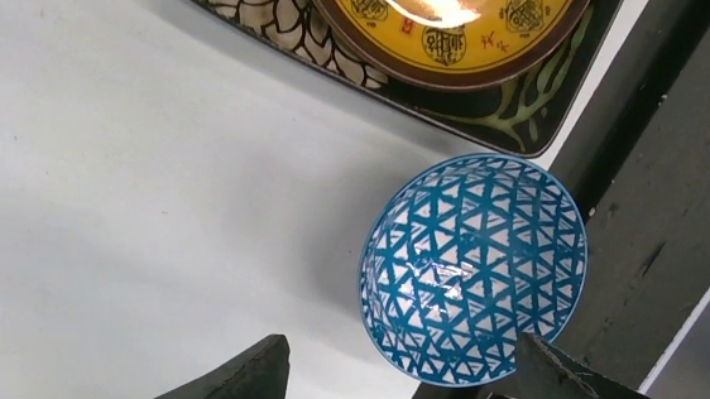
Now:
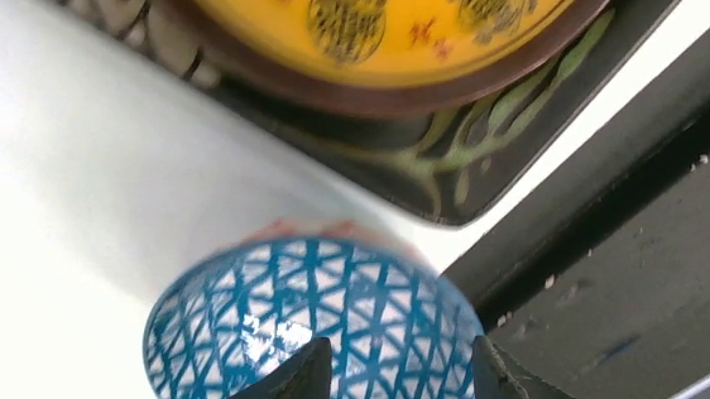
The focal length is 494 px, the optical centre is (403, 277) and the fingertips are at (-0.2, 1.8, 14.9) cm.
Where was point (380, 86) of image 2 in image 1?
[473, 71]
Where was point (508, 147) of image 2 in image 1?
[554, 96]
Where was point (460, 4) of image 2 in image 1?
[506, 20]
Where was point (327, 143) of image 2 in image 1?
[446, 116]
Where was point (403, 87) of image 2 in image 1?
[486, 71]
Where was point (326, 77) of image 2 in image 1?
[440, 73]
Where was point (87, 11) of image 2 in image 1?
[305, 56]
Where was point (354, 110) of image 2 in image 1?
[462, 88]
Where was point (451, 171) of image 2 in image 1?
[523, 121]
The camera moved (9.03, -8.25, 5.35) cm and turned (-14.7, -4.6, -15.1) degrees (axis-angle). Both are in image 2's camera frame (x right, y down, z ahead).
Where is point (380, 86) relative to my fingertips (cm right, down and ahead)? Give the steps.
Match in image 1: (473, 71)
Lens distortion: small
Without the rotation = (473, 71) rotated by (14.7, 4.6, 15.1) degrees = (607, -67)
Parallax in x = 607 - 380 = 227 px
Pixels from centre = 607 - 403 = 204 px
Depth = (focal length · move right - pixels from centre · move ahead) / parallax = (494 · 9.03 - 204 · 5.35) / 227 = (4460.82 - 1091.4) / 227 = 3369.42 / 227 = 14.8 cm
Right of the camera = (x - centre x) · depth / focal length = (380 - 403) · 14.8 / 494 = -0.7 cm
Down from the camera = (y - centre y) · depth / focal length = (86 - 277) · 14.8 / 494 = -5.7 cm
Offset = (right, down, depth) - fingertips = (-0.7, -5.7, 14.8) - (-0.2, 1.8, 14.9) = (-0.5, -7.5, -0.1) cm
Between the fingers? no
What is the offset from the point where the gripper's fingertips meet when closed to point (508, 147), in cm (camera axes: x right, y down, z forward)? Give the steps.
Match in image 1: (554, 96)
Lens distortion: small
Without the rotation = (554, 96) rotated by (14.7, 4.6, 15.1) degrees = (690, -12)
Parallax in x = 690 - 508 = 182 px
Pixels from centre = 690 - 403 = 287 px
Depth = (focal length · move right - pixels from centre · move ahead) / parallax = (494 · 9.03 - 287 · 5.35) / 182 = (4460.82 - 1535.45) / 182 = 2925.37 / 182 = 16.1 cm
Right of the camera = (x - centre x) · depth / focal length = (508 - 403) · 16.1 / 494 = 3.4 cm
Down from the camera = (y - centre y) · depth / focal length = (147 - 277) · 16.1 / 494 = -4.2 cm
Offset = (right, down, depth) - fingertips = (3.4, -4.2, 16.1) - (-0.2, 1.8, 14.9) = (3.6, -6.0, 1.2) cm
Between the fingers? no
